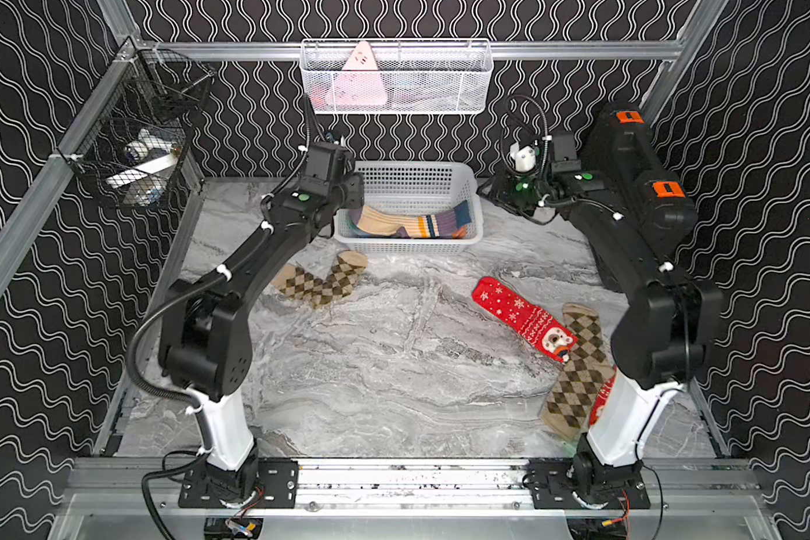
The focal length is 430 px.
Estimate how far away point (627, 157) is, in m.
0.96
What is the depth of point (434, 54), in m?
0.93
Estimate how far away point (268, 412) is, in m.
0.84
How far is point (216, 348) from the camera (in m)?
0.48
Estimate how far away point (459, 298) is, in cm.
100.0
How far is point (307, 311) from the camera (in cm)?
97.3
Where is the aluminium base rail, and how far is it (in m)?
(346, 483), 0.772 m
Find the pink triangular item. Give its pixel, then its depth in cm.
(360, 82), 87.8 cm
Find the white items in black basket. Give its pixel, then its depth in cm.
(145, 177), 74.4 cm
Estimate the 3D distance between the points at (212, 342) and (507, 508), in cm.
60.8
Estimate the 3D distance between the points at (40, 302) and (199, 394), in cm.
37.6
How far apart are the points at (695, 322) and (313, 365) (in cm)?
66.5
